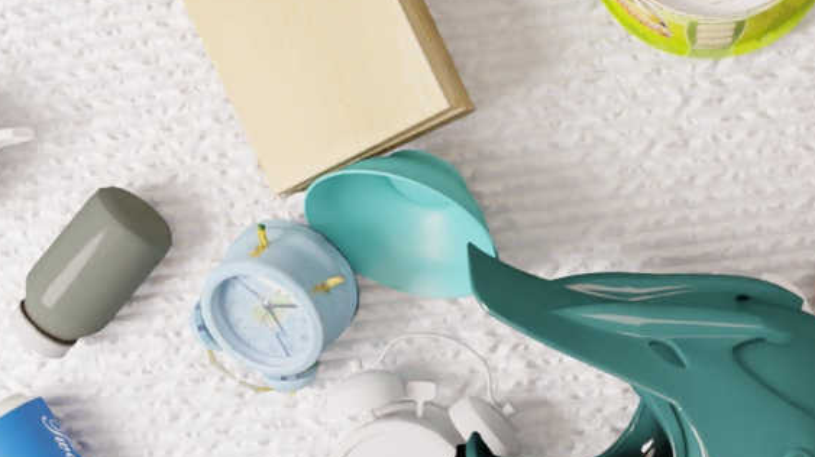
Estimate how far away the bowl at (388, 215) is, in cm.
78.8
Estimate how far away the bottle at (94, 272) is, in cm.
83.8
